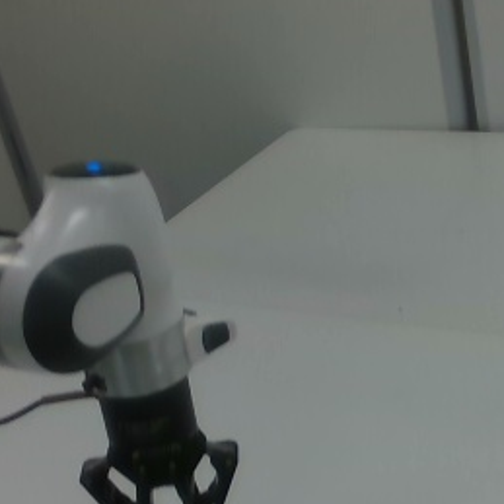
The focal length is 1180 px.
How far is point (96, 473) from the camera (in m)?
1.008
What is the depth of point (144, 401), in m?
0.950
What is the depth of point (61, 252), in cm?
82.6
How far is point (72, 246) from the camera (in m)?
0.834
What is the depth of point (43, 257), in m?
0.818
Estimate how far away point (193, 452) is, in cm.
99.9
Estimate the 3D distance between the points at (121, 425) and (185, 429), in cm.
5.3
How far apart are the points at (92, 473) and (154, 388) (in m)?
0.120
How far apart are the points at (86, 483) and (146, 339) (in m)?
0.162
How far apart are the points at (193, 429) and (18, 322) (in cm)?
22.1
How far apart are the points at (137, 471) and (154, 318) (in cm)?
15.0
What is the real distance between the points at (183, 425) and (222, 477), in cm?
6.6
